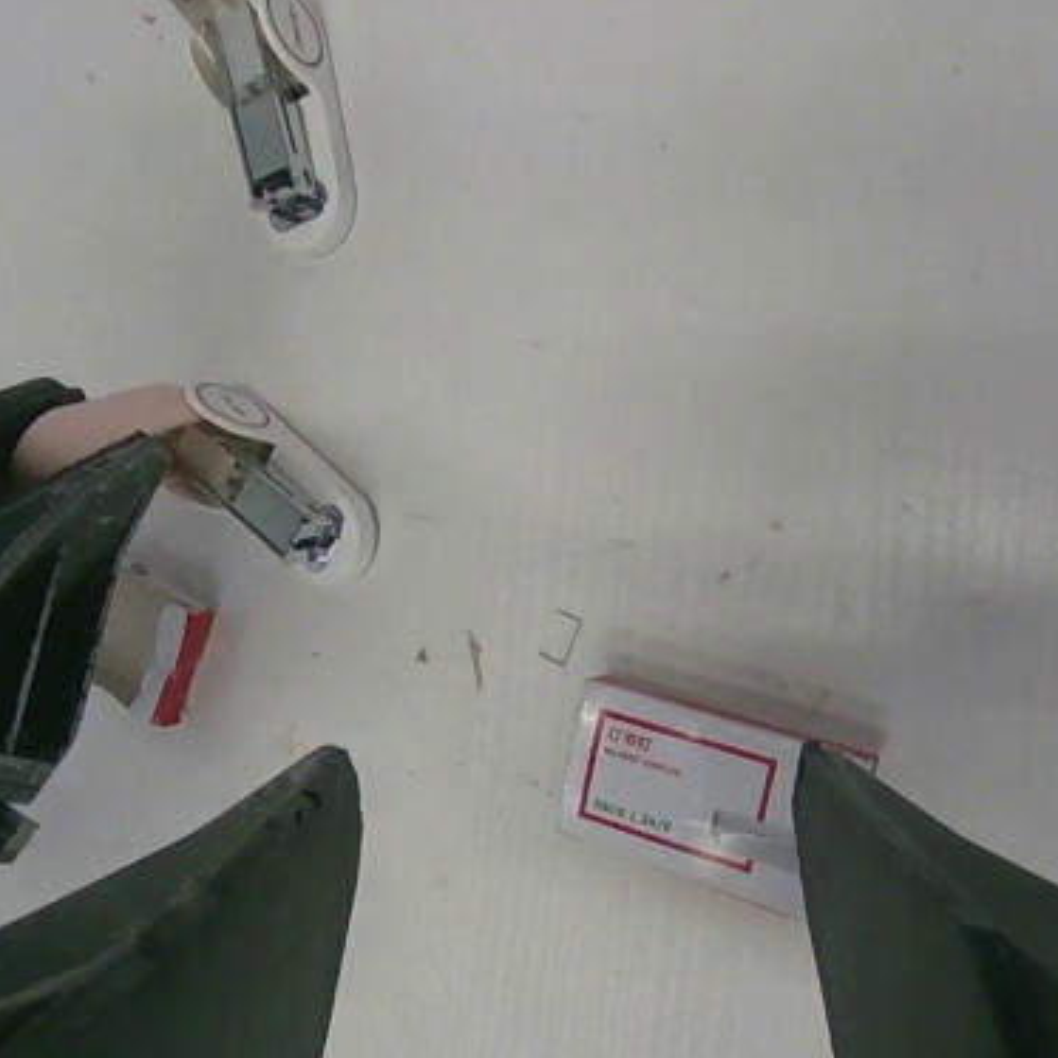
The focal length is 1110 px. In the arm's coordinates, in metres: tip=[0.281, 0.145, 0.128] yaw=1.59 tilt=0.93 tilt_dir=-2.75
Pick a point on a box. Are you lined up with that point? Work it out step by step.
Box: pixel (682, 784)
Going straight down, the gripper lands at: (801, 697)
Offset right in the image ≈ -0.024 m
Offset up in the image ≈ -0.020 m
Image right, in the arm's axes = (cos(yaw), sin(yaw)) = (cos(1.59), sin(1.59)) = (-0.019, 1.000)
Image up, in the arm's axes = (-sin(yaw), cos(yaw)) = (-1.000, -0.019)
Move = offset right × image right + offset up × image up = -0.024 × (-0.019, 1.000) + (-0.020) × (-1.000, -0.019) = (0.020, -0.024) m
New position = tip + move = (0.281, 0.145) + (0.020, -0.024) = (0.301, 0.121) m
Length of the move = √(0.020² + (-0.024)²) = 0.031 m
Lined up (within 0.02 m)? 0.031 ≥ 0.02, so no
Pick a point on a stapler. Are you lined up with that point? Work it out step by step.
Stapler: pixel (259, 46)
Going straight down, the gripper lands at: (801, 697)
Offset right in the image ≈ -0.136 m
Offset up in the image ≈ 0.164 m
Image right, in the arm's axes = (cos(yaw), sin(yaw)) = (cos(1.59), sin(1.59)) = (-0.019, 1.000)
Image up, in the arm's axes = (-sin(yaw), cos(yaw)) = (-1.000, -0.019)
Move = offset right × image right + offset up × image up = -0.136 × (-0.019, 1.000) + 0.164 × (-1.000, -0.019) = (-0.161, -0.139) m
New position = tip + move = (0.281, 0.145) + (-0.161, -0.139) = (0.120, 0.006) m
Length of the move = √((-0.161)² + (-0.139)²) = 0.213 m
Lined up (within 0.02 m)? 0.213 ≥ 0.02, so no
